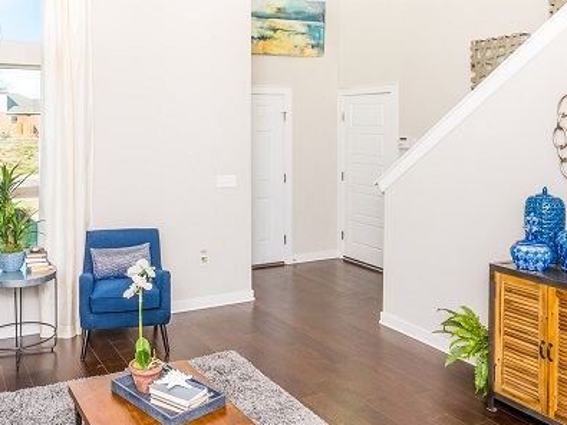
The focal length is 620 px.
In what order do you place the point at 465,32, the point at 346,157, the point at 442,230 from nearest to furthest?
1. the point at 442,230
2. the point at 465,32
3. the point at 346,157

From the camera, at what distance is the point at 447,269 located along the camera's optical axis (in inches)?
193

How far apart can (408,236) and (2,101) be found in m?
3.53

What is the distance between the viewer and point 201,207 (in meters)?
5.83

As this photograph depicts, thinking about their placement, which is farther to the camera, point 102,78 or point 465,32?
point 465,32

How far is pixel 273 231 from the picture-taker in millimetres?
8075

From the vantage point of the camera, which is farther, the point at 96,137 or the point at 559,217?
the point at 96,137

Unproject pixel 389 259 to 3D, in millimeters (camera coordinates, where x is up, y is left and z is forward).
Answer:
(-402, -888, 5520)

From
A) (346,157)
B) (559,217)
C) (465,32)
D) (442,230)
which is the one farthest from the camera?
(346,157)

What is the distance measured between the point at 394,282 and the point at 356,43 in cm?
387

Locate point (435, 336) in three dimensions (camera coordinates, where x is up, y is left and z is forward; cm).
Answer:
(-96, -114, 499)

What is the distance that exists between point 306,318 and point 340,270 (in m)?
2.22

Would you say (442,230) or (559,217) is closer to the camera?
(559,217)

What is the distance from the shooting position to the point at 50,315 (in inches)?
196

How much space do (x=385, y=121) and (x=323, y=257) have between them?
1995mm

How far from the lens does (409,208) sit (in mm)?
5265

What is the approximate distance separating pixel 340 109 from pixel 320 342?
13.8ft

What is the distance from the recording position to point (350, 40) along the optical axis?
27.2 feet

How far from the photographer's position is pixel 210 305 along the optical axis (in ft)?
19.5

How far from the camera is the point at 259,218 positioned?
7.93m

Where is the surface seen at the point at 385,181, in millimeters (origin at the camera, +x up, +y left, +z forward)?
(261, -844, 5472)

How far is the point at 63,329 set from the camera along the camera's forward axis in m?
4.96

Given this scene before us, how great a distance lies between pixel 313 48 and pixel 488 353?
17.4 ft
